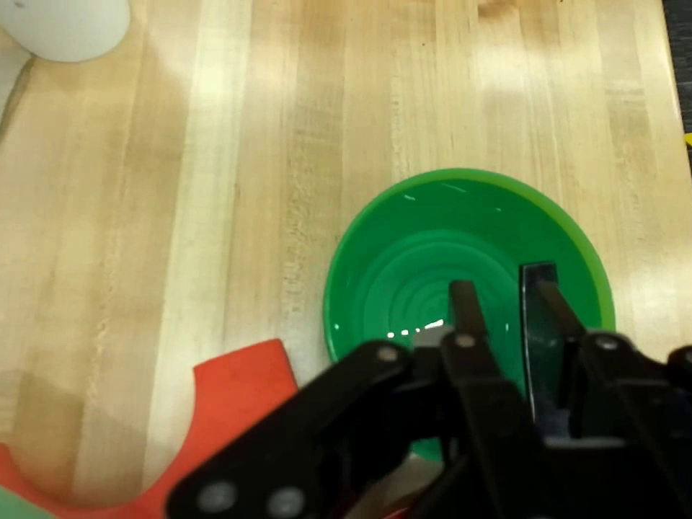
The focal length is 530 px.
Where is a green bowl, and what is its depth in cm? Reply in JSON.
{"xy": [459, 224], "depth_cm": 25.4}
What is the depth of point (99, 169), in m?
0.258
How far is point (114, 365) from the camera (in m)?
0.236
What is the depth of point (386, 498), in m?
0.242
